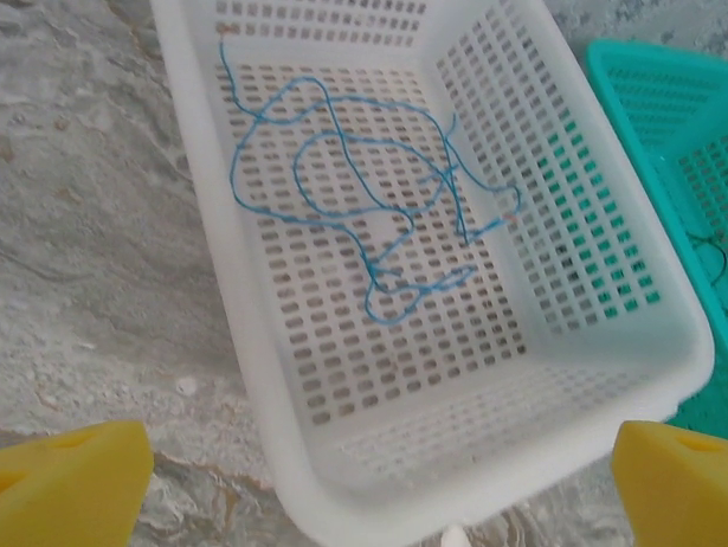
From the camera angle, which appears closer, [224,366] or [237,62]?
[224,366]

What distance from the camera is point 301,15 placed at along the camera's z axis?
13.13 inches

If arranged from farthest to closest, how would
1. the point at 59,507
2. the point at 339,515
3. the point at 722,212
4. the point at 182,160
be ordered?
the point at 722,212, the point at 182,160, the point at 339,515, the point at 59,507

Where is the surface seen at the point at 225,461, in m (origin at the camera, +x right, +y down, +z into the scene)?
(-0.072, 0.098, 0.243)

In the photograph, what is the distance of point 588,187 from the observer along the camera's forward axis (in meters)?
0.307

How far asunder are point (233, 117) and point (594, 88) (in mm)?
254

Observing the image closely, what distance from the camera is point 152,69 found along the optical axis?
0.312 metres

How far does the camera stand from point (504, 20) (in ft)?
1.124

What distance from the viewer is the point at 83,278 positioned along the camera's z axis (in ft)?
0.817

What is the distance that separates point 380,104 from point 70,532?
0.347 metres

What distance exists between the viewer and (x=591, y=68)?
32.6cm

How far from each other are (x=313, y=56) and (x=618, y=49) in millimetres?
236

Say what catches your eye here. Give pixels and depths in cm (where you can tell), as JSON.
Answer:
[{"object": "blue cable", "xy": [378, 205]}, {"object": "white basket", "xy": [274, 379], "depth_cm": 16.3}]

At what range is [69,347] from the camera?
9.26 inches

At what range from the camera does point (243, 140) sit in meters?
0.303

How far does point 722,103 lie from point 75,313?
0.578m

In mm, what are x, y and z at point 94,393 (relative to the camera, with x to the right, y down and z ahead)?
(-134, 60, 232)

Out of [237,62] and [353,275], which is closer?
[353,275]
